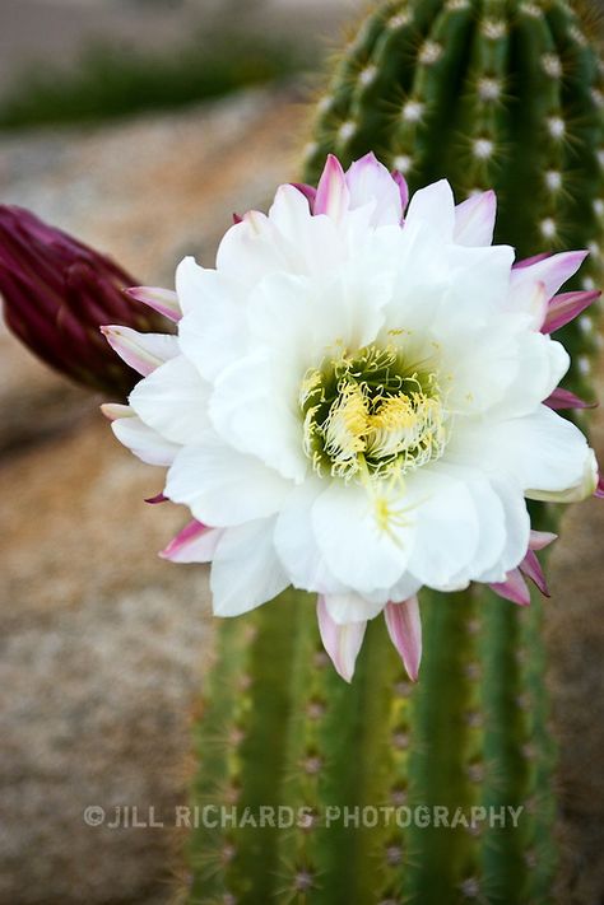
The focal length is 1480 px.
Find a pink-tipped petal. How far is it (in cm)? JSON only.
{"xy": [340, 640], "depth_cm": 46.0}
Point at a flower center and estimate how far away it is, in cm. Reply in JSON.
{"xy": [371, 414], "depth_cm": 49.6}
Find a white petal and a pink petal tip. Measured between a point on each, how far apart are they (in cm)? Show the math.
White petal: at (528, 453), depth ≈ 45.7 cm
Pink petal tip: at (405, 633), depth ≈ 46.9 cm
Offset across the image ≈ 6.8 cm
Depth offset = 46.9 − 45.7 = 1.2 cm
Distance = √(offset across the image² + depth offset²) = √(6.8² + 1.2²) = 6.9 cm
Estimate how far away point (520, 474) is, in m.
0.457
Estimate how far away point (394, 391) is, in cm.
50.2
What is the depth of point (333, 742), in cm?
60.6
